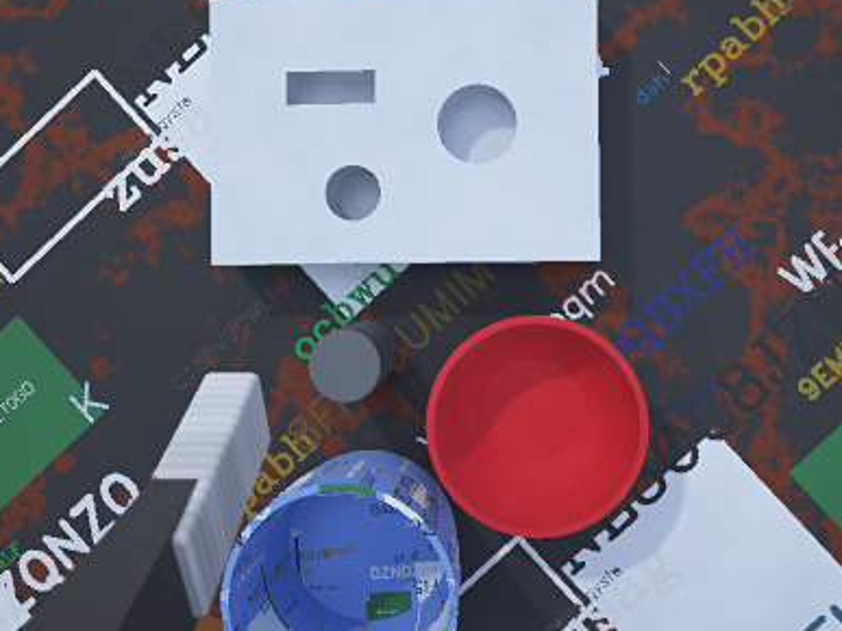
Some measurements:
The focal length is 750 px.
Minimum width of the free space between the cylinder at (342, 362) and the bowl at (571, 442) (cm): 2
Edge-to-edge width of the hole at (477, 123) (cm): 3
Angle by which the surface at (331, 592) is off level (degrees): 1
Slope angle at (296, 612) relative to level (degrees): 84
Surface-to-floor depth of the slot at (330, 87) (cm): 2
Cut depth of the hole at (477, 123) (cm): 2
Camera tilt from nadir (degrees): 7
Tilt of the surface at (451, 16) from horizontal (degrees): 0
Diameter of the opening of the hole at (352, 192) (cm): 2
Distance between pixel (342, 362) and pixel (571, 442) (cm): 10
